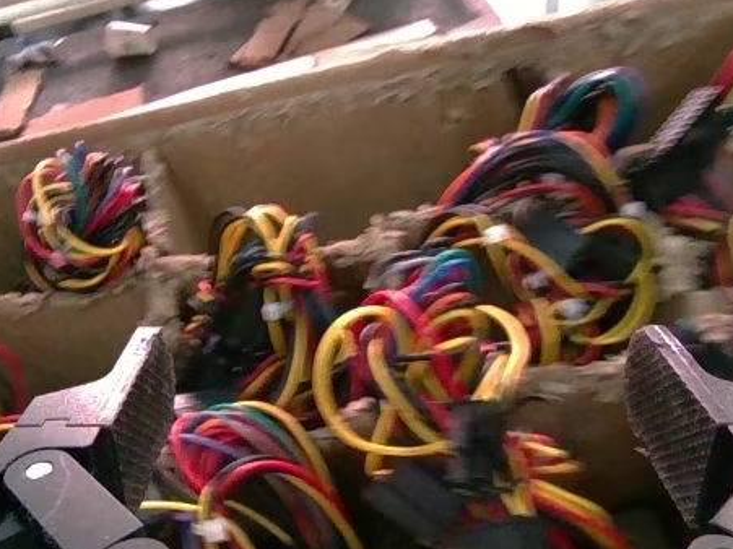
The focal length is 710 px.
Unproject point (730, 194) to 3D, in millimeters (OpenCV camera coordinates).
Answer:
(142, -31, 280)

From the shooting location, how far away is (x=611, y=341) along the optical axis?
0.238m

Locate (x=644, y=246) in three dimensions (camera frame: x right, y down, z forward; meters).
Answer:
(0.095, -0.009, 0.245)

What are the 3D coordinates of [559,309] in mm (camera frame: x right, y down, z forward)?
(64, 12, 238)

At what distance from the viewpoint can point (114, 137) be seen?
0.319 meters

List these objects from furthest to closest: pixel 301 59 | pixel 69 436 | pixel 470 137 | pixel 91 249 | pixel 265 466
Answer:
pixel 301 59
pixel 470 137
pixel 91 249
pixel 265 466
pixel 69 436

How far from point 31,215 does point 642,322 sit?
0.708ft

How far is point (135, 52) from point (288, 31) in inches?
13.53

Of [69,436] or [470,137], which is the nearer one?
[69,436]

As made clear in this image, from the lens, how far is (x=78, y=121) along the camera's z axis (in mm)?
1402

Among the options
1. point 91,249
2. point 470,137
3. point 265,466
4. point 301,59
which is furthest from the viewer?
point 301,59

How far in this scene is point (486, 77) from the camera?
32.4 cm

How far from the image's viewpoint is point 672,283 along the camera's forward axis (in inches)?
9.41

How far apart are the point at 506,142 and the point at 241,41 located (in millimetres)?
1393

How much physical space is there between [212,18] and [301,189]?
142.3cm

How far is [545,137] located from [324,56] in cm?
125.3

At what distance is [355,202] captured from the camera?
352 millimetres

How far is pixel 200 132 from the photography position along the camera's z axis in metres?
0.322

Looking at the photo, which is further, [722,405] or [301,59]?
[301,59]

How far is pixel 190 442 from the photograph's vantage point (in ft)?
0.618

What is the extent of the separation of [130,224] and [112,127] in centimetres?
8.3

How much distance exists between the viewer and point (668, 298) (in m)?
0.240
